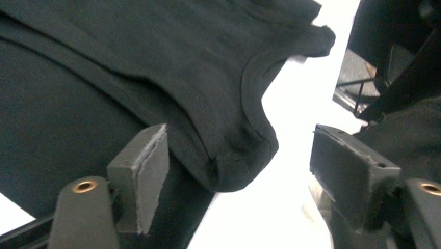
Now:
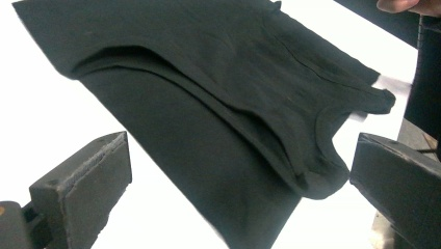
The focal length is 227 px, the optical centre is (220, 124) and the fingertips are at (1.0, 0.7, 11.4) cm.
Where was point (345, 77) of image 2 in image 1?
[282, 12]
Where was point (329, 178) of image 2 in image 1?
[249, 159]
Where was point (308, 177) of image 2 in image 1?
[222, 163]
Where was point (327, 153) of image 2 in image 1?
[253, 119]
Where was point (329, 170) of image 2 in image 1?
[252, 145]
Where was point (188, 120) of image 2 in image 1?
[48, 102]
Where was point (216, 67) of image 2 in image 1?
[96, 14]
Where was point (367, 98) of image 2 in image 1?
[305, 38]
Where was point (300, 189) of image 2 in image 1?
[210, 182]
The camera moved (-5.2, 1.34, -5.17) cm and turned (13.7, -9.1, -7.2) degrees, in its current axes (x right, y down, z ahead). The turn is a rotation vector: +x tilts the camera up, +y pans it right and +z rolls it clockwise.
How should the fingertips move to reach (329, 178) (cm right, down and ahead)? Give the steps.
In image 1: (249, 159)
Lens distortion: small
Corrected for the turn = (249, 159) rotated by (-13.7, 9.1, 7.2) degrees = (282, 226)
Disparity in y = 226 − 178 = 48 px
Pixels from centre = 226 − 124 = 102 px
Depth = (focal length × move down − pixels from centre × move ahead) / disparity = (227 × 1.34 − 102 × (-5.17)) / 48 = (304.18 − (-527.34)) / 48 = 831.52 / 48 = 17.3 cm
Right of the camera = (x − centre x) × depth / focal length = (329 − 220) × 17.3 / 227 = 8.3 cm
Down from the camera = (y − centre y) × depth / focal length = (178 − 124) × 17.3 / 227 = 4.1 cm
Offset = (right, down, depth) − fingertips = (8.3, 4.1, 17.3) − (1.0, 0.7, 11.4) = (7.3, 3.4, 5.9) cm
Is that point where the fingertips would close? no
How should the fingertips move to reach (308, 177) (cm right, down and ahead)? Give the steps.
In image 1: (222, 163)
Lens distortion: small
Corrected for the turn = (222, 163) rotated by (-13.7, 9.1, 7.2) degrees = (251, 226)
Disparity in x = 251 − 308 = -57 px
Pixels from centre = 251 − 220 = 31 px
Depth = (focal length × move right − pixels from centre × move ahead) / disparity = (227 × (-5.2) − 31 × (-5.17)) / (-57) = (-1180.4 − (-160.27)) / (-57) = -1020.13 / (-57) = 17.9 cm
Right of the camera = (x − centre x) × depth / focal length = (308 − 220) × 17.9 / 227 = 6.9 cm
Down from the camera = (y − centre y) × depth / focal length = (177 − 124) × 17.9 / 227 = 4.2 cm
Offset = (right, down, depth) − fingertips = (6.9, 4.2, 17.9) − (1.0, 0.7, 11.4) = (5.9, 3.5, 6.5) cm
Is that point where the fingertips would close? no
